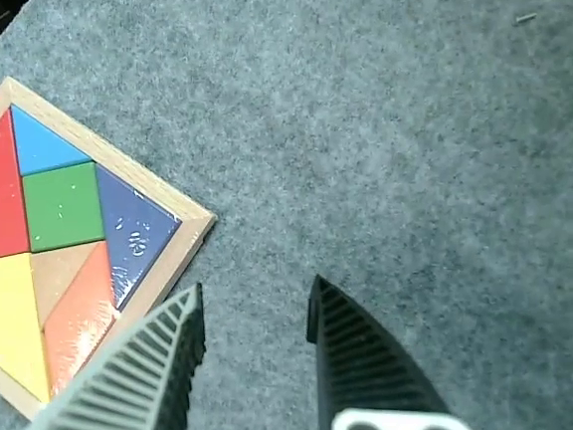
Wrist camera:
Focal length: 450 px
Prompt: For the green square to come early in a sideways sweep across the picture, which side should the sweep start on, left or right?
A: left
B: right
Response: A

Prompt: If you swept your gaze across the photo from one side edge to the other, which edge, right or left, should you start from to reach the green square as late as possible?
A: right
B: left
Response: A

